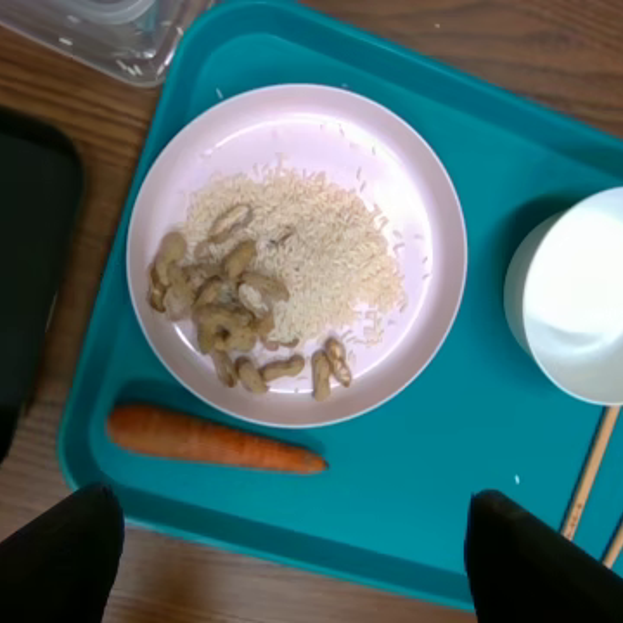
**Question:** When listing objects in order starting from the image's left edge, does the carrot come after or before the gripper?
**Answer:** Before

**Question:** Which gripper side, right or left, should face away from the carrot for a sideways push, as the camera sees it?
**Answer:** Right

